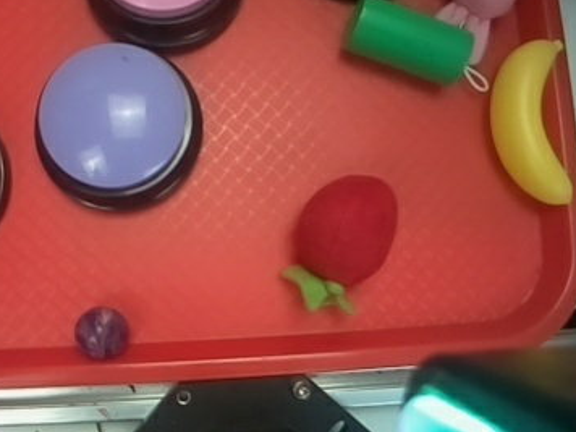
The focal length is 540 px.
narrower than 2.1 inches, the purple button near (114, 117)?
no
Which of these is closer to the viewer: the red tray near (253, 94) or the purple button near (114, 117)?
the purple button
